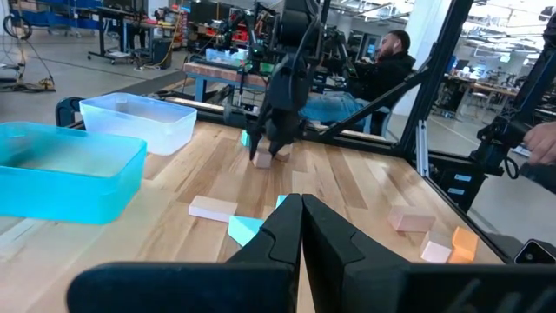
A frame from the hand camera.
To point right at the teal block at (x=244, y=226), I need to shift 5.3 cm left and 13.3 cm down.
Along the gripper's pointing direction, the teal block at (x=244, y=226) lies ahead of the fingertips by 18.9 cm.
